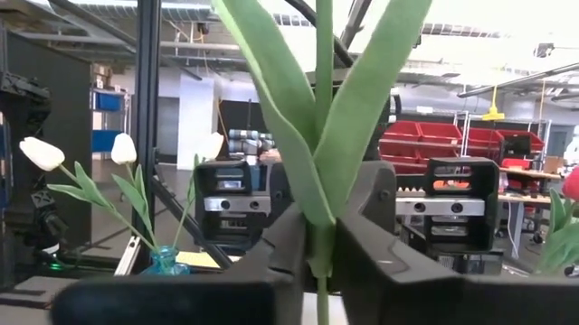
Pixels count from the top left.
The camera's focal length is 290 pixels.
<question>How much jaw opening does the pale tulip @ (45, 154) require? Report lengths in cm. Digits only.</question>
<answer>3.0</answer>
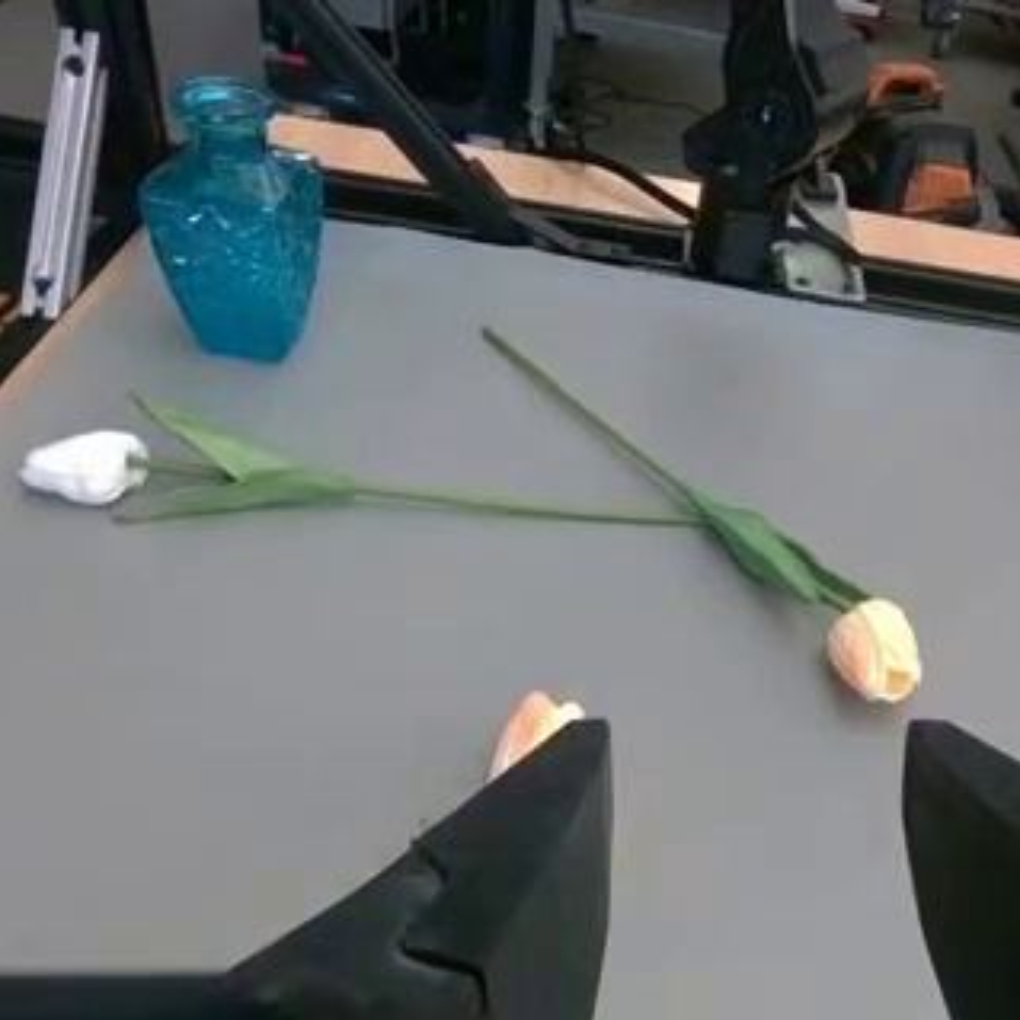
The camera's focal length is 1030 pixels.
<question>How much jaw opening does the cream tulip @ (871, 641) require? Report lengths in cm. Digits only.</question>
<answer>3.6</answer>
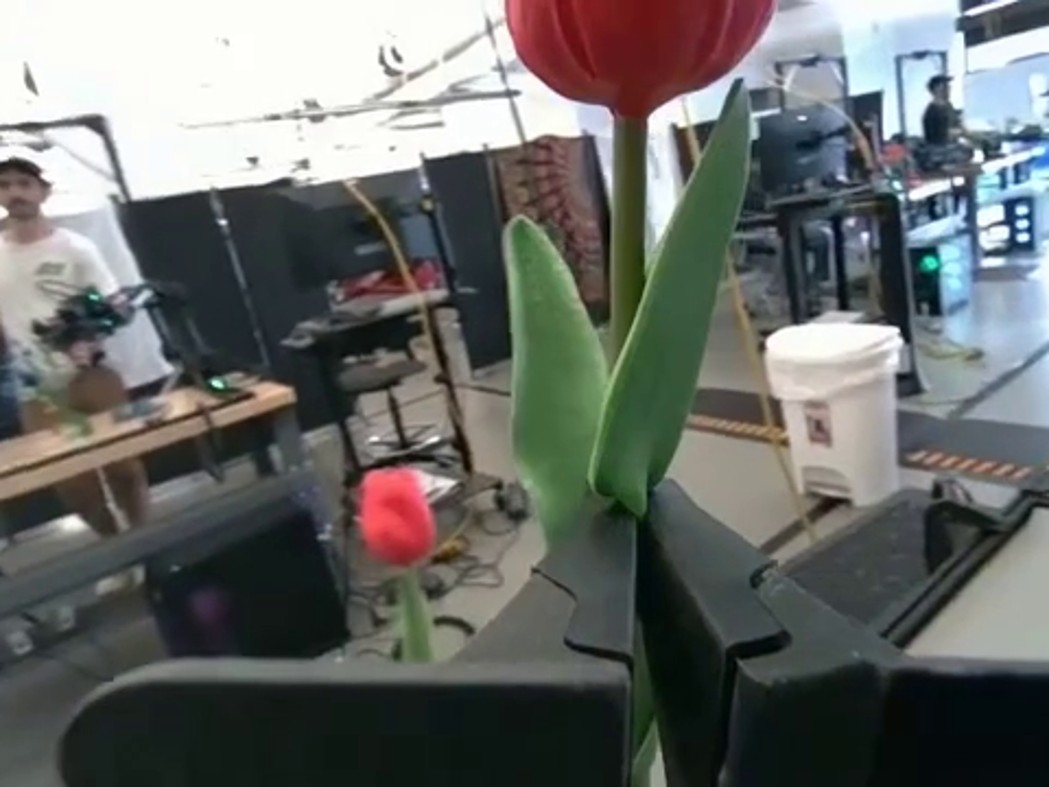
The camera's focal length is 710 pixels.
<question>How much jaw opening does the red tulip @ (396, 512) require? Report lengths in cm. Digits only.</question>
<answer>3.3</answer>
